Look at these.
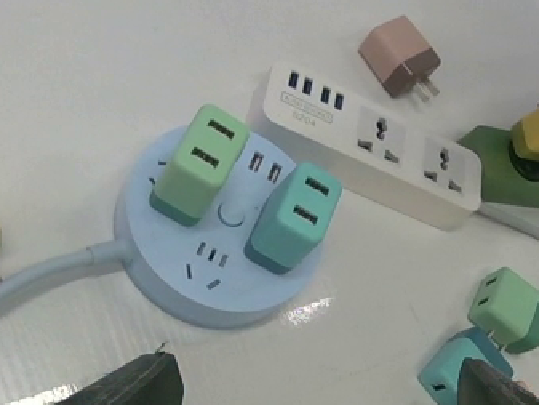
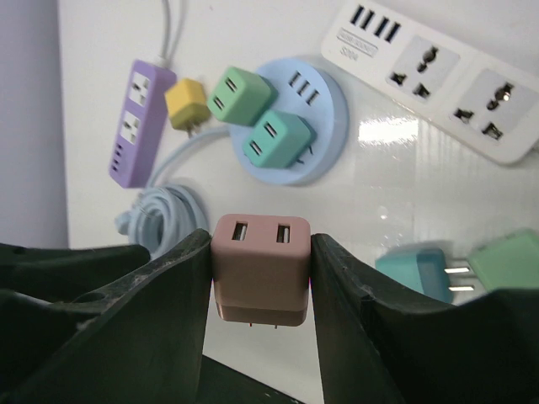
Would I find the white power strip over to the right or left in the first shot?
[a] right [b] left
a
